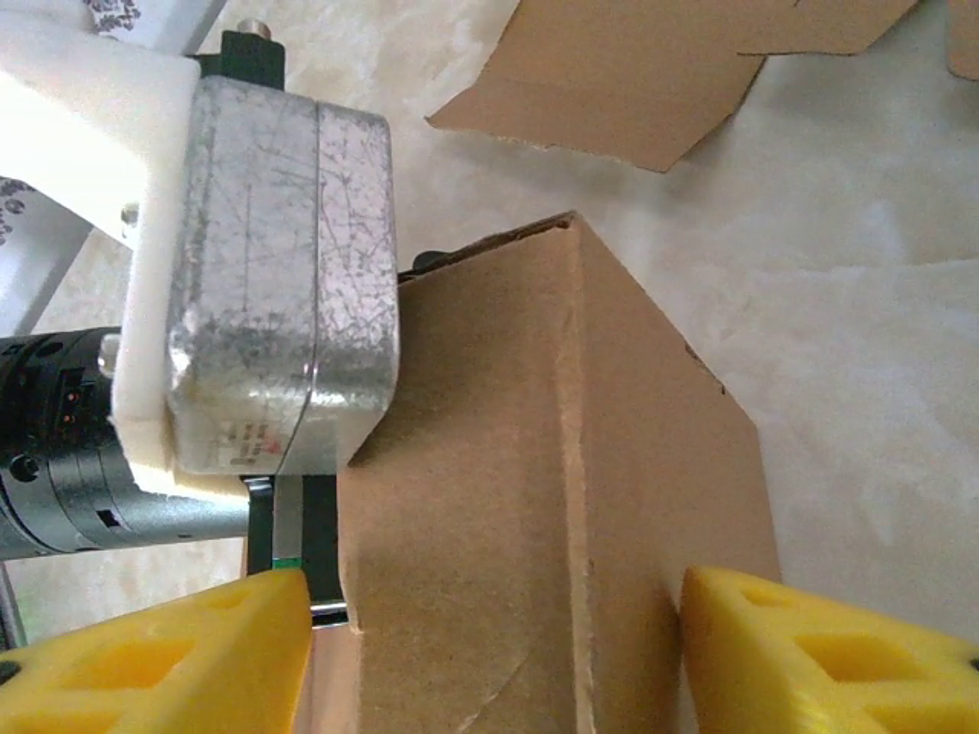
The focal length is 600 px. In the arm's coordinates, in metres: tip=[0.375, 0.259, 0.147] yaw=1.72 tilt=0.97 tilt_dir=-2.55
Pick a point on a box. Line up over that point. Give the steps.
Box: pixel (559, 457)
Spot straight below the gripper: (493, 600)
Offset right in the image ~ 0.019 m
Offset up in the image ~ 0.017 m
Image right, in the arm's axes = (cos(yaw), sin(yaw)) = (cos(1.72), sin(1.72)) = (-0.149, 0.989)
Image up, in the arm's axes = (-sin(yaw), cos(yaw)) = (-0.989, -0.149)
Move = offset right * image right + offset up * image up = 0.019 * (-0.149, 0.989) + 0.017 * (-0.989, -0.149) = (-0.020, 0.016) m
Target = tip + move = (0.375, 0.259) + (-0.020, 0.016) = (0.355, 0.275) m
Distance to move = sqrt((-0.020)**2 + 0.016**2) = 0.026 m
Lined up already (within 0.02 m)? 0.026 >= 0.02, so no
